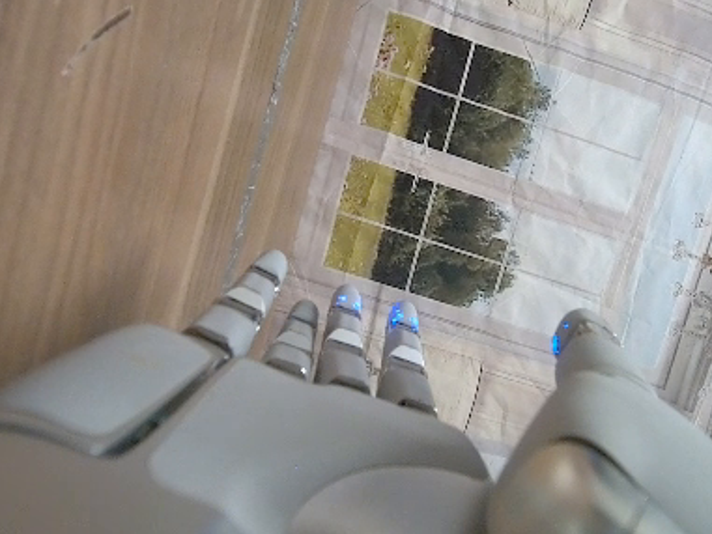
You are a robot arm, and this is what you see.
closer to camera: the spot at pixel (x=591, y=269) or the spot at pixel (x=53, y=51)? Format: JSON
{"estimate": "spot at pixel (x=53, y=51)"}
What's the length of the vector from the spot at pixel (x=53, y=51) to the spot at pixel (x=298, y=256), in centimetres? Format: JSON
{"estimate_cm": 47.5}
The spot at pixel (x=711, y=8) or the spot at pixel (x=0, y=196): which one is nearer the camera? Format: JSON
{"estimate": "spot at pixel (x=0, y=196)"}
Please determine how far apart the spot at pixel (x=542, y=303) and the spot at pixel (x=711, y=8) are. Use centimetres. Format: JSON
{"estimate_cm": 45.6}
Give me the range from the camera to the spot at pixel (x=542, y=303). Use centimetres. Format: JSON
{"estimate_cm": 60.1}
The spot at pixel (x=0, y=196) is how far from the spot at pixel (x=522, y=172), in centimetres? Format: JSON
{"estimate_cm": 58.6}
